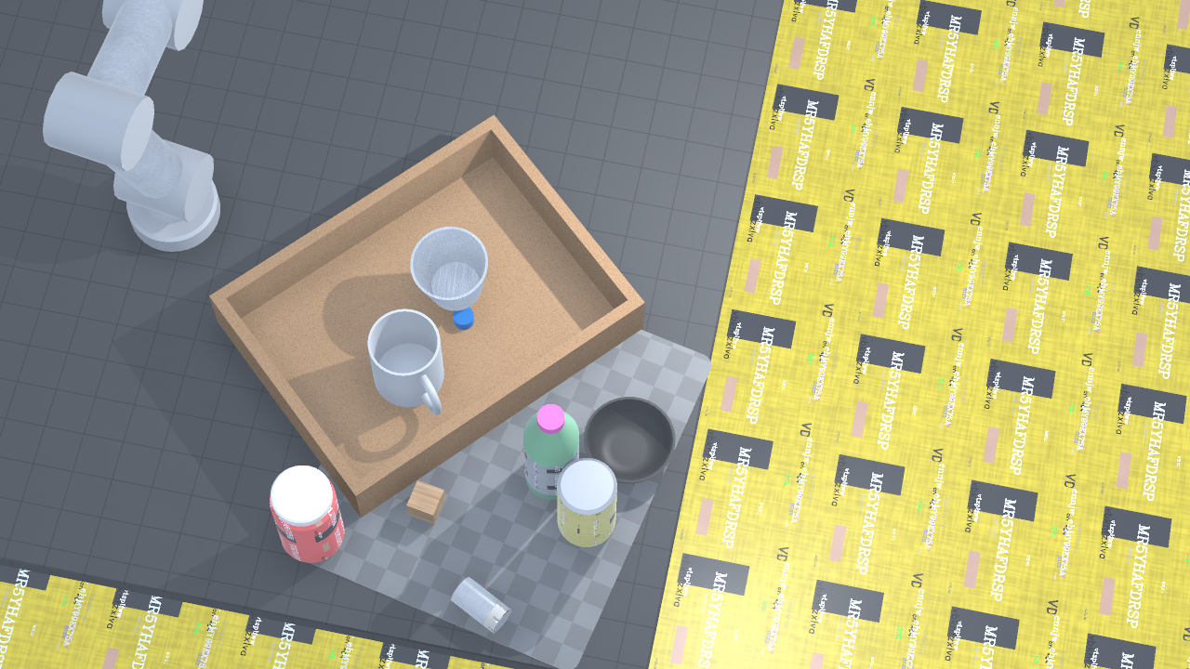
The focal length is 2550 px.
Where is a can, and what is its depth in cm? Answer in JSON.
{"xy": [587, 502], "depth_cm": 278.2}
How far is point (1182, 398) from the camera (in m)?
3.74
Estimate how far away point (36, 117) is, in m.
3.10
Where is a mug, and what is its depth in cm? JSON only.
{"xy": [407, 359], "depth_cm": 297.0}
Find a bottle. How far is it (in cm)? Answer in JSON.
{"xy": [548, 449], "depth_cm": 278.2}
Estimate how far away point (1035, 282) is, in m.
3.81
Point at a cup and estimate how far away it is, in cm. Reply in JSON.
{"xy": [450, 267], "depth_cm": 299.5}
